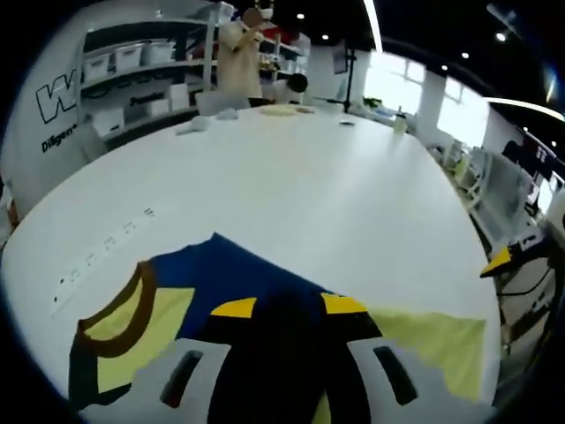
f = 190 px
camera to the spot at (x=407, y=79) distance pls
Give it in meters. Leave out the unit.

3.478

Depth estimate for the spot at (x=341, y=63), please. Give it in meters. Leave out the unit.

1.306

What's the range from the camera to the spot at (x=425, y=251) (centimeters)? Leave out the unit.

21.8

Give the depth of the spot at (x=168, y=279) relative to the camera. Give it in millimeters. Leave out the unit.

153

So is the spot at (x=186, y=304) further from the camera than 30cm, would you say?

no

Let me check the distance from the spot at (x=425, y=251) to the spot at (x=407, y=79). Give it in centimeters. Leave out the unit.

596.2

